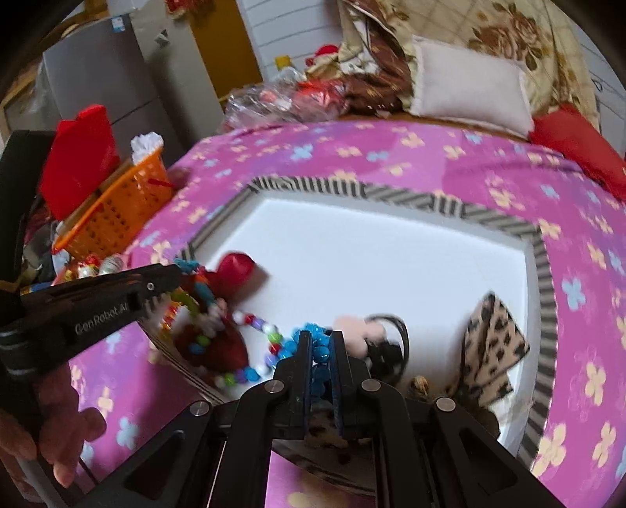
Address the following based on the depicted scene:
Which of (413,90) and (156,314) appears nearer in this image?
(156,314)

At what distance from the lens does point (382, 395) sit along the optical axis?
0.067m

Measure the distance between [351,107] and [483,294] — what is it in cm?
73.4

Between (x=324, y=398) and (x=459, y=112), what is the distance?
0.777m

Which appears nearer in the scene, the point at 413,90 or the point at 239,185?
the point at 239,185

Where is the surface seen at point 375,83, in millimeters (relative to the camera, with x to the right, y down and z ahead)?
(191, -541, 601)

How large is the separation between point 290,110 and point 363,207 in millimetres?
653

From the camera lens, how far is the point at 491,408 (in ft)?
0.329

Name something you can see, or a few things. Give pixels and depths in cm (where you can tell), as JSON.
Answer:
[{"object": "leopard bow", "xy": [493, 336], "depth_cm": 10.7}, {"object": "multicoloured bead string", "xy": [270, 336]}, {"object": "orange basket", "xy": [117, 211], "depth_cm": 35.2}, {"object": "red bow", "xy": [234, 269], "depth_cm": 20.3}, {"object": "blue bead bracelet", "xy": [319, 352]}]

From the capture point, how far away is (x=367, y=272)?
201mm

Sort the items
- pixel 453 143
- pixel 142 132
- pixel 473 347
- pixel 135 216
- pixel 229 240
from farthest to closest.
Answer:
pixel 142 132, pixel 135 216, pixel 453 143, pixel 229 240, pixel 473 347

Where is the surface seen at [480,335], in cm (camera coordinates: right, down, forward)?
(9.5, 4.4, 10.7)

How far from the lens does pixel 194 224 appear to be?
1.148 ft

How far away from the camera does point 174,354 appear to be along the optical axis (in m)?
0.170

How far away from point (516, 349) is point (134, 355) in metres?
0.342

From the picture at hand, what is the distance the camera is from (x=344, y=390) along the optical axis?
7.3 centimetres

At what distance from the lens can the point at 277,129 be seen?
62.4cm

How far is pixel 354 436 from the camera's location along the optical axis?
5.9cm
